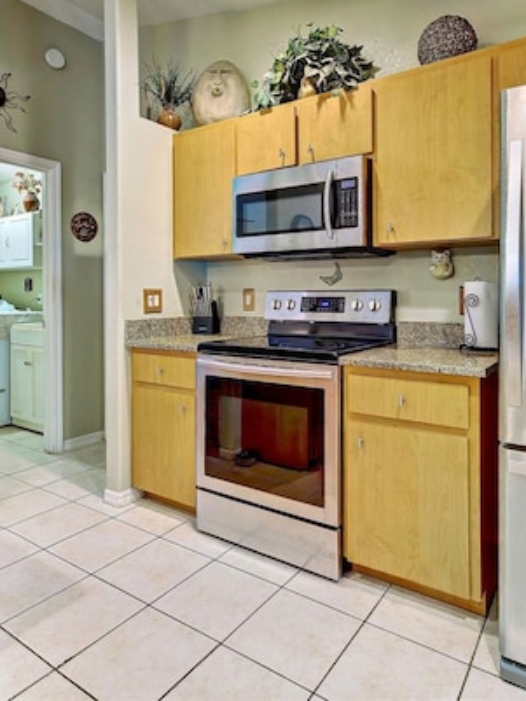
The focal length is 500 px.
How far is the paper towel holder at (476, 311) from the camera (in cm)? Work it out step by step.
Edges: (479, 280), (479, 350)
Real size ≈ 27.8 cm
Apparent size = 350 - 280 = 70 px
Distance = focal length · real size / apparent size = 500 · 27.8 / 70 = 198.6 cm
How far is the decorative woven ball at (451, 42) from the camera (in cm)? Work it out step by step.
Edges: (416, 45), (475, 29)
Real size ≈ 25.4 cm
Apparent size = √((475 - 416)² + (45 - 29)²) = 61 px
Distance = focal length · real size / apparent size = 500 · 25.4 / 61 = 208.2 cm
